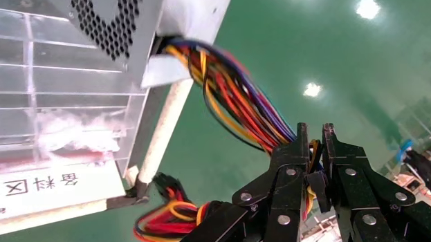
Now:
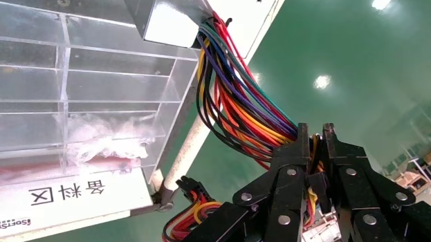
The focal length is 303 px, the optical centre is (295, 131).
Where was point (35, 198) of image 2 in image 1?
[10, 189]
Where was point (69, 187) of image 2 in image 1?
[43, 179]
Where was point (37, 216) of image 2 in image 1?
[11, 206]
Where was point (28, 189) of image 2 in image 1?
[4, 181]
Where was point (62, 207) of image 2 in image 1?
[37, 198]
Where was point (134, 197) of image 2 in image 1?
[108, 188]
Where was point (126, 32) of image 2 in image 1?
hidden
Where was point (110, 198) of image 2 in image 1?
[84, 189]
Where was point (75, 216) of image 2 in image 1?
[49, 205]
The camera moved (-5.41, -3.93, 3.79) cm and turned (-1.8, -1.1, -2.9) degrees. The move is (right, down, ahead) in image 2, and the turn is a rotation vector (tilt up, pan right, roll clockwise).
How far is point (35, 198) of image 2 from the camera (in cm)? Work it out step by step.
Match in image 1: (10, 189)
Lens distortion: small
Corrected for the turn = (10, 189) rotated by (1.8, 1.1, 2.9) degrees = (20, 164)
Shift in y = 164 - 198 = -34 px
Pixels from centre = 164 - 131 = 33 px
Depth = (focal length * move down - pixels from centre * move ahead) / shift = (303 * (-3.93) - 33 * 3.79) / (-34) = (-1190.79 - 125.07) / (-34) = -1315.86 / (-34) = 38.7 cm
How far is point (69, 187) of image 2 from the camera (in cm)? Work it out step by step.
Match in image 1: (43, 179)
Lens distortion: small
Corrected for the turn = (43, 179) rotated by (1.8, 1.1, 2.9) degrees = (52, 156)
Shift in y = 156 - 187 = -31 px
Pixels from centre = 156 - 131 = 25 px
Depth = (focal length * move down - pixels from centre * move ahead) / shift = (303 * (-3.93) - 25 * 3.79) / (-31) = (-1190.79 - 94.75) / (-31) = -1285.54 / (-31) = 41.5 cm
